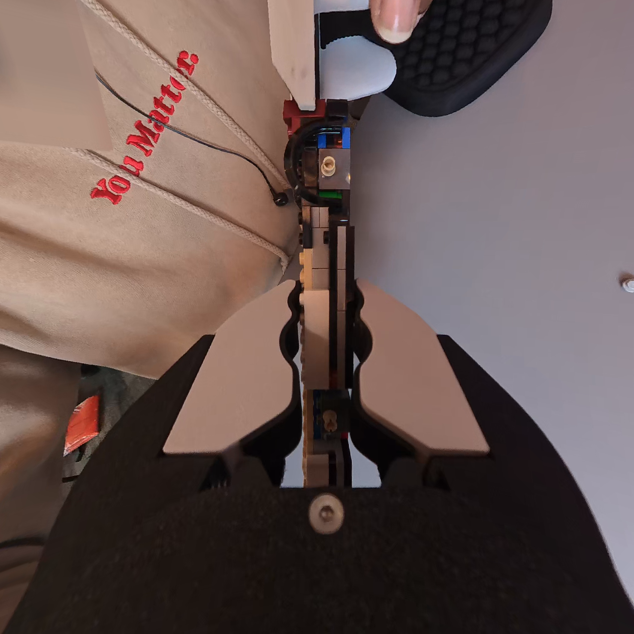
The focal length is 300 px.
(1) Between the brick-built model located at (325,254) and the grey table located at (512,215), what's the distance? (Unit: mm) Answer in JSON.
Solution: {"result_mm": 176}
(2) Between pixel (207,343) and pixel (591,238), what's the distance? (Unit: mm) Answer in JSON.
Solution: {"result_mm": 233}
(3) Between pixel (4,441) and pixel (441,250), what's the distance? (Unit: mm) Answer in JSON.
Solution: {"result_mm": 357}
(4) Between pixel (407,256) and pixel (490,324), what's the distance? (Unit: mm) Answer in JSON.
Solution: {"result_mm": 85}
(5) depth from camera for pixel (490,324)
(Unit: mm) Answer in JSON.
Solution: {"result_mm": 207}
(6) Is the grey table located at (512,215) less than 300 millimeters from the camera? Answer in JSON.
Solution: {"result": true}
(7) Depth estimate for pixel (441,250), please. (Unit: mm) Answer in JSON.
Solution: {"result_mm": 237}
(8) Which object lies further away from the lens, the brick-built model located at (325,254) or pixel (79,450)? Answer in JSON.
Solution: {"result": "pixel (79,450)"}
